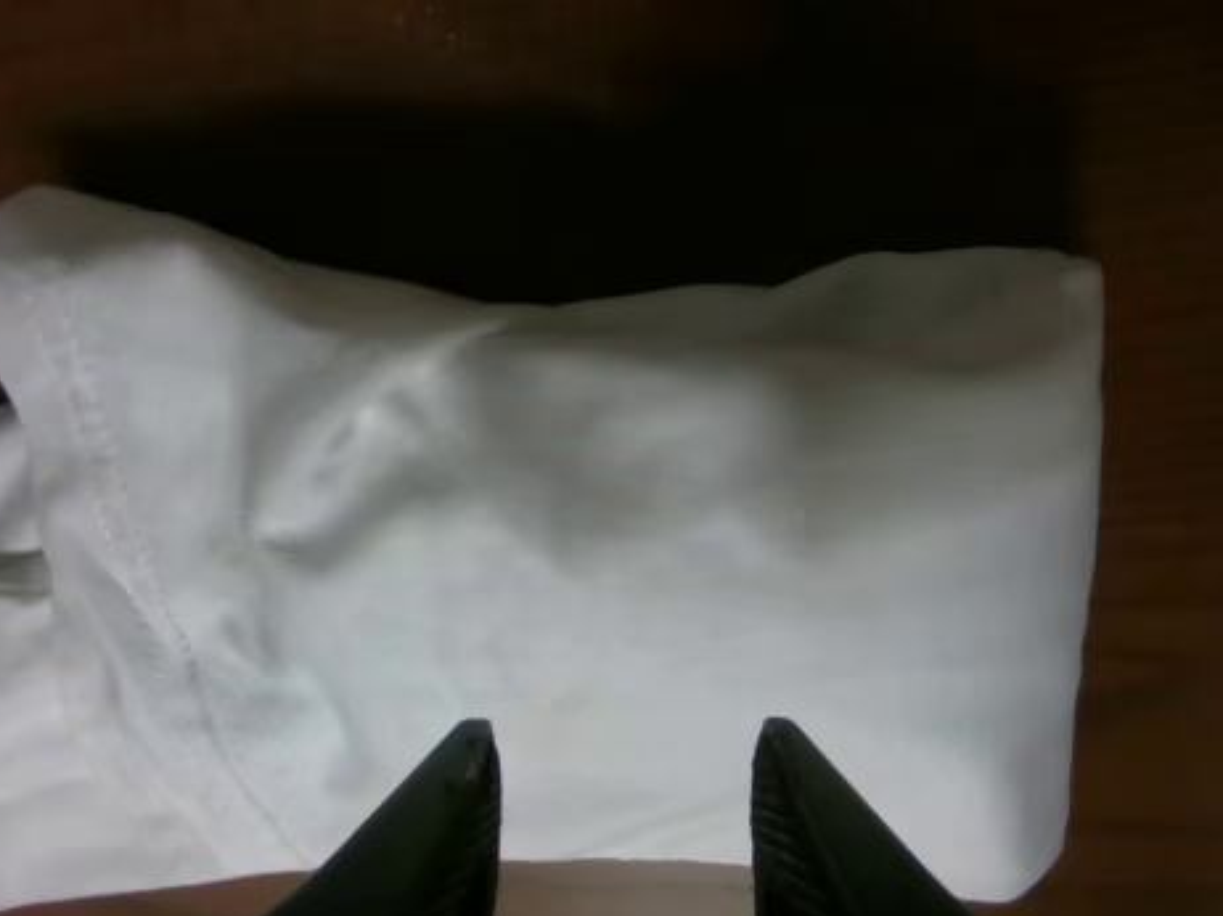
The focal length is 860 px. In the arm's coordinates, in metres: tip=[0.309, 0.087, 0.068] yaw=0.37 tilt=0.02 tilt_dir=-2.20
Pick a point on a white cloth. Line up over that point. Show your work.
White cloth: pixel (366, 506)
Spot straight below the gripper: (633, 557)
Offset right in the picture ≈ -0.043 m
Offset up in the picture ≈ 0.007 m
Picture right, in the arm's axes = (cos(yaw), sin(yaw)) = (cos(0.37), sin(0.37)) = (0.932, 0.362)
Picture up, in the arm's axes = (-sin(yaw), cos(yaw)) = (-0.362, 0.932)
Move = offset right × picture right + offset up × picture up = -0.043 × (0.932, 0.362) + 0.007 × (-0.362, 0.932) = (-0.043, -0.009) m
Goal = tip + move = (0.309, 0.087) + (-0.043, -0.009) = (0.266, 0.078) m
Distance to move = √((-0.043)² + (-0.009)²) = 0.044 m
Lined up already (within 0.02 m)? 0.044 ≥ 0.02, so no
